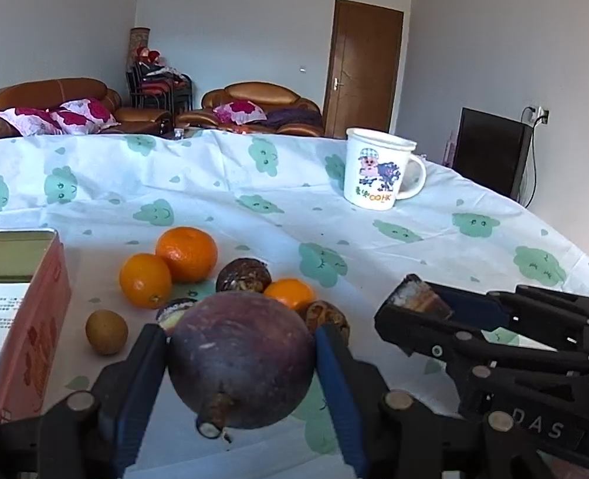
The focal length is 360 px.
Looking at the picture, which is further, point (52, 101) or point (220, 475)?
point (52, 101)

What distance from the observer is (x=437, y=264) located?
1.176ft

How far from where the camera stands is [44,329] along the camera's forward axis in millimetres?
157

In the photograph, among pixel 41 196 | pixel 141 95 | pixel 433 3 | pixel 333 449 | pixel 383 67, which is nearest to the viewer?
pixel 333 449

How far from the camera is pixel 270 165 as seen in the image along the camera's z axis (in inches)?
20.09

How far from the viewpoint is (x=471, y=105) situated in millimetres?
2540

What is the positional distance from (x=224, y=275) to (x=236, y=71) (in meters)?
4.493

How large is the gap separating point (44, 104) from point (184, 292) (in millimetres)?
3031

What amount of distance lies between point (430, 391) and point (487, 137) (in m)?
1.942

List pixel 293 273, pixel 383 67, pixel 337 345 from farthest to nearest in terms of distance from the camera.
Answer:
pixel 383 67, pixel 293 273, pixel 337 345

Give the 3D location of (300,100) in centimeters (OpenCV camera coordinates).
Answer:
(10.6, -160.3, 393.7)

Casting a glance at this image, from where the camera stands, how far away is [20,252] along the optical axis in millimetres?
202

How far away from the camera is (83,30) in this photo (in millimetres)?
2879

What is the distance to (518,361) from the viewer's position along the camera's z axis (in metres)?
0.112

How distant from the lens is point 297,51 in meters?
4.037

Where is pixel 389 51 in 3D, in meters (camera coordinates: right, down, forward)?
(1.287, -2.357, 4.013)

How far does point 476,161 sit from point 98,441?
2.158 m

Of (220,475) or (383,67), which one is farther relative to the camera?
(383,67)

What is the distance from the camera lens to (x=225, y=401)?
0.093 m

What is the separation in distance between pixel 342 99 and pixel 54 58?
3.367 meters

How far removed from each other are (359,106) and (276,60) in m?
1.192

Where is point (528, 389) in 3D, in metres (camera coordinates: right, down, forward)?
(0.079, 0.048, 0.092)

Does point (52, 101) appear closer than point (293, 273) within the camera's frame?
No
